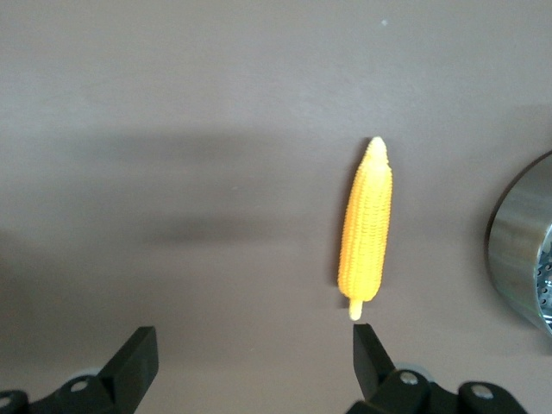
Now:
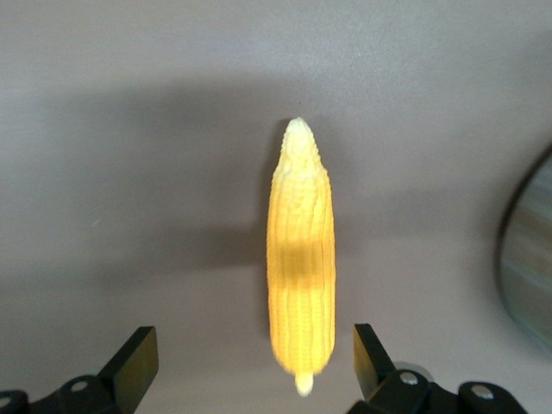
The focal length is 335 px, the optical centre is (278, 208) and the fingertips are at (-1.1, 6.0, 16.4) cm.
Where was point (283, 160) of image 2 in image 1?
[367, 159]
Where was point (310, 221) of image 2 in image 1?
[380, 196]
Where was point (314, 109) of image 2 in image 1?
[384, 134]
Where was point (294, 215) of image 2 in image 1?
[371, 191]
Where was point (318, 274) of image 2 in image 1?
[381, 228]
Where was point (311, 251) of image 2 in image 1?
[378, 215]
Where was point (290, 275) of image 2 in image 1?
[362, 230]
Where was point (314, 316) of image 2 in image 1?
[373, 258]
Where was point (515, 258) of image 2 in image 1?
[497, 249]
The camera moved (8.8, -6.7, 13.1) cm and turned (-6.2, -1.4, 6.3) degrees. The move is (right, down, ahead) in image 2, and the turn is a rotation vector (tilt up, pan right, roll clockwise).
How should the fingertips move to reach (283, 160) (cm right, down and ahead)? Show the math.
Match in image 1: (367, 159)
Lens distortion: small
Corrected for the turn = (367, 159) rotated by (6.2, 1.4, -6.3) degrees = (370, 110)
Shift in x = 370 - 283 = 87 px
Pixels from centre = 370 - 278 = 92 px
Depth = (focal length * move right - pixels from centre * move ahead) / shift = (335 * 8.8 - 92 * 13.1) / 87 = (2948 - 1205.2) / 87 = 1742.8 / 87 = 20.0 cm
Right of the camera = (x - centre x) * depth / focal length = (283 - 278) * 20.0 / 335 = 0.3 cm
Down from the camera = (y - centre y) * depth / focal length = (160 - 208) * 20.0 / 335 = -2.9 cm
Offset = (right, down, depth) - fingertips = (0.3, -2.9, 20.0) - (-1.1, 6.0, 16.4) = (1.4, -8.9, 3.6) cm
Between the fingers? no
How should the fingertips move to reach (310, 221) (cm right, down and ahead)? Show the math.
Match in image 1: (380, 196)
Lens distortion: small
Corrected for the turn = (380, 196) rotated by (6.2, 1.4, -6.3) degrees = (386, 147)
Shift in x = 386 - 310 = 76 px
Pixels from centre = 386 - 278 = 108 px
Depth = (focal length * move right - pixels from centre * move ahead) / shift = (335 * 8.8 - 108 * 13.1) / 76 = (2948 - 1414.8) / 76 = 1533.2 / 76 = 20.2 cm
Right of the camera = (x - centre x) * depth / focal length = (310 - 278) * 20.2 / 335 = 1.9 cm
Down from the camera = (y - centre y) * depth / focal length = (221 - 208) * 20.2 / 335 = 0.8 cm
Offset = (right, down, depth) - fingertips = (1.9, 0.8, 20.2) - (-1.1, 6.0, 16.4) = (3.0, -5.2, 3.8) cm
Between the fingers? no
